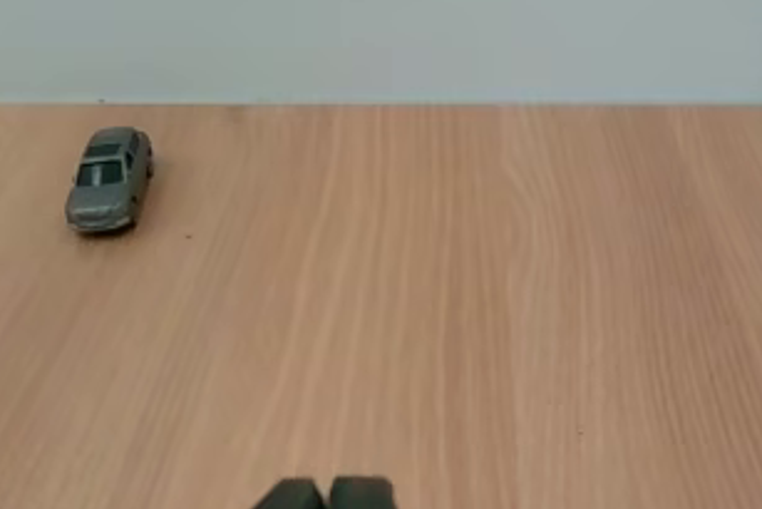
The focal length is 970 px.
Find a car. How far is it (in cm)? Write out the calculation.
Location: (115, 172)
Edges: (77, 170), (145, 192)
Apparent size = sqrt((145 - 77)^2 + (192 - 170)^2) = 71 px
Actual size: about 2.9 cm
Distance = focal length * actual size / apparent size = 970 * 2.9 / 71 = 39.6 cm
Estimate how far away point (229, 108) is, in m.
0.489
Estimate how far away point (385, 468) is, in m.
0.291
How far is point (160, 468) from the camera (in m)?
0.291
